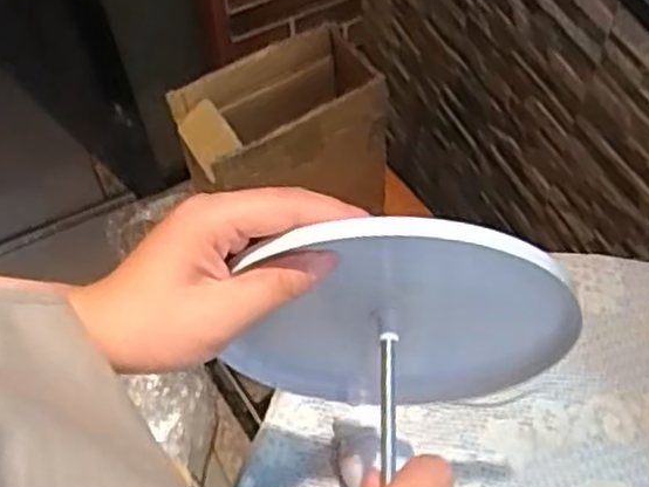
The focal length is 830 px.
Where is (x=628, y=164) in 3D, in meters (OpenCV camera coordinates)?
(0.305, -0.080, 0.825)

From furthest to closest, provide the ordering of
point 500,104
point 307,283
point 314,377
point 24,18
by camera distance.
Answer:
point 24,18 > point 500,104 > point 314,377 > point 307,283

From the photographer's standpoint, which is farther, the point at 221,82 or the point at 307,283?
the point at 221,82

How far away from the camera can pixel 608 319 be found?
695mm

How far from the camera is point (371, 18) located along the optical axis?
1.285 meters

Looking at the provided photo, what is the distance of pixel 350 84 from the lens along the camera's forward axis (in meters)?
0.890

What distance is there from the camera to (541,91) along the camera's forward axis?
3.013 feet

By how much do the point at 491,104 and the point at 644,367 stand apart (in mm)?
470

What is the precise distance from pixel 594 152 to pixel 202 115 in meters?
0.427

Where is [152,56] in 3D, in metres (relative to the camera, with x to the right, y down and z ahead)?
(-0.280, -0.306, 1.342)

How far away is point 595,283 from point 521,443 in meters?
0.152

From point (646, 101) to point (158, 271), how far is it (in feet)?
1.814

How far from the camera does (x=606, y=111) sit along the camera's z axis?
2.674ft

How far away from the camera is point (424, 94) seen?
1326 millimetres

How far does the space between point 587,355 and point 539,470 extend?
99 mm

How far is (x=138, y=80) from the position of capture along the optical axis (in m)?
1.401

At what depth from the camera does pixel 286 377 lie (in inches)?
20.11

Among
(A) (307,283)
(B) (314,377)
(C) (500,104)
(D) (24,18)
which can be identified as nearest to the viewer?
(A) (307,283)

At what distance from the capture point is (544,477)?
640 millimetres

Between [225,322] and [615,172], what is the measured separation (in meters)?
0.602

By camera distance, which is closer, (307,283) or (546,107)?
(307,283)

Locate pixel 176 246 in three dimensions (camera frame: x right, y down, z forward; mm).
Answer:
(-66, 0, 377)

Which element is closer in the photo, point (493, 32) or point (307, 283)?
point (307, 283)
